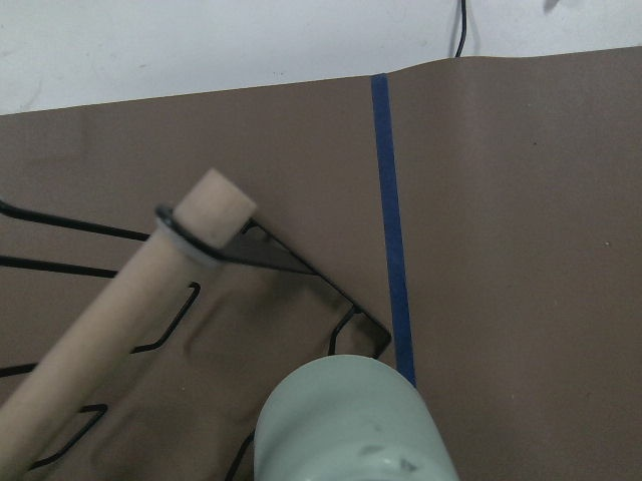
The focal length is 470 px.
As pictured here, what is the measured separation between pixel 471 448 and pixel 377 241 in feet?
0.421

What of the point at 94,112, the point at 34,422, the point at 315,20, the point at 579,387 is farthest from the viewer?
the point at 315,20

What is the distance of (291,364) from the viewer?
0.275 meters

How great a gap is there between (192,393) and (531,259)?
0.214 metres

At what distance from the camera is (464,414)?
0.264m

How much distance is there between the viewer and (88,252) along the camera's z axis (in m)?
0.293

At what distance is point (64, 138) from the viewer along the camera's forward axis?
0.302m

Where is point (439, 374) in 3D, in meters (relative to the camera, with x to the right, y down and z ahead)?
(0.068, 0.075, 0.267)

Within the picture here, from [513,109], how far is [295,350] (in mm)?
193

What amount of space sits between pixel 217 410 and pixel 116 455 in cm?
6.7

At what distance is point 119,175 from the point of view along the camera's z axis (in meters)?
0.296

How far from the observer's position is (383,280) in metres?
0.276

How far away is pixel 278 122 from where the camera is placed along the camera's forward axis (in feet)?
0.954

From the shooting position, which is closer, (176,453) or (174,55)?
(176,453)

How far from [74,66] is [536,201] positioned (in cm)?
40.4

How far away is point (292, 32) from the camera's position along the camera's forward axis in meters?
0.406

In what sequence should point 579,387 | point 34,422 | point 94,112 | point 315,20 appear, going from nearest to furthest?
point 34,422 → point 579,387 → point 94,112 → point 315,20

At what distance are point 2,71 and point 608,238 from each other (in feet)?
1.677

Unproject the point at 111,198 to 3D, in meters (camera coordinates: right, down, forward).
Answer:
(-0.133, -0.028, 0.295)

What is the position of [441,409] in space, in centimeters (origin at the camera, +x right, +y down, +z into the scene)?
(6.8, 9.5, 26.5)

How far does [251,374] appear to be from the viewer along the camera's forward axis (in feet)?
0.906

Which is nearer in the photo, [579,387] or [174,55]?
[579,387]
